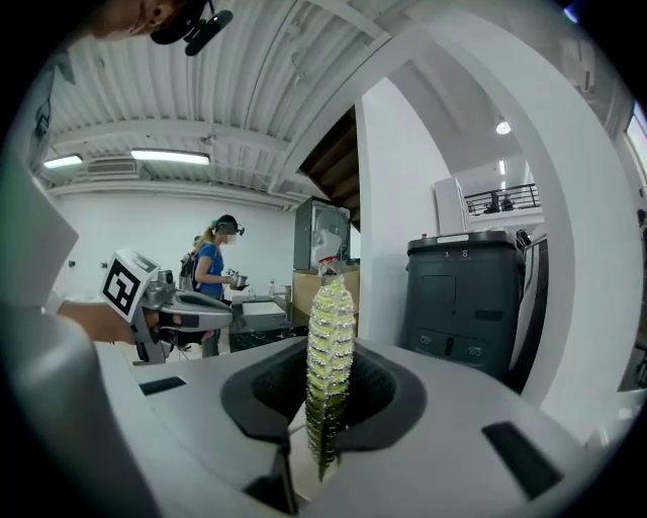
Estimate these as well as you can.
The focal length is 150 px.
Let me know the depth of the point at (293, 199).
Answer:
3.20 m
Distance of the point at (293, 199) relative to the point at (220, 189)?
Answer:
1.52 m
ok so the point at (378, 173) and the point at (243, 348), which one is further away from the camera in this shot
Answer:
The point at (378, 173)
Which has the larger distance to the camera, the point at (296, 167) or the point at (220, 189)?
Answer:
The point at (220, 189)
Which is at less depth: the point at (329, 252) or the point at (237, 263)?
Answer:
The point at (329, 252)
